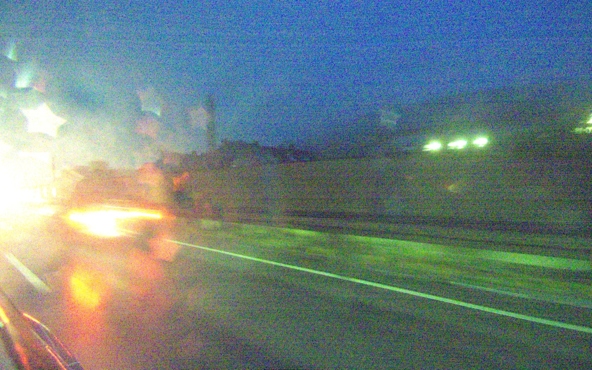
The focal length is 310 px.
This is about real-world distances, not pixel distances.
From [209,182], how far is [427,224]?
26.5 feet

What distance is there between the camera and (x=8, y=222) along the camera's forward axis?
49.9ft

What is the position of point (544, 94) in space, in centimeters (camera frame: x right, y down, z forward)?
(407, -139, 494)

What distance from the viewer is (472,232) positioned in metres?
4.75

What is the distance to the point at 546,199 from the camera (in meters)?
5.04

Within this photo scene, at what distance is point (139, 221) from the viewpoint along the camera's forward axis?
6.66 meters

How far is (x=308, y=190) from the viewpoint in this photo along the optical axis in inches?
326

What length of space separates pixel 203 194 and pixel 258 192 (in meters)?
3.10

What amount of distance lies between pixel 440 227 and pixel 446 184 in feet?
4.18

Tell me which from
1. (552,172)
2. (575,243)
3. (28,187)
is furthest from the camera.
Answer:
(28,187)

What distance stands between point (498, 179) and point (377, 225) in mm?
2237

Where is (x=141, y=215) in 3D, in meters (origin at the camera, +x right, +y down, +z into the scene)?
(-3.26, 0.66, 6.70)

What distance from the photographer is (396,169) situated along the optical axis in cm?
667

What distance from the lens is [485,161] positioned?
5.57m

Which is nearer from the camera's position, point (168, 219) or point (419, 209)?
point (419, 209)

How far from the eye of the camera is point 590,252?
4.00 meters

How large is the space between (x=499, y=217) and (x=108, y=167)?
20172 mm

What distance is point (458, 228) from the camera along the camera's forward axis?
4922 millimetres

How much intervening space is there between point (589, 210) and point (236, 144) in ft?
213

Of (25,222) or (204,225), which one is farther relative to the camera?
(25,222)

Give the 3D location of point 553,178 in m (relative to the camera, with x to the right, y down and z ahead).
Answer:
(4.24, -0.09, 4.97)

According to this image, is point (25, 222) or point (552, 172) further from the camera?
point (25, 222)

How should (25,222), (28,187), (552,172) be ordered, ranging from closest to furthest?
(552,172) < (25,222) < (28,187)
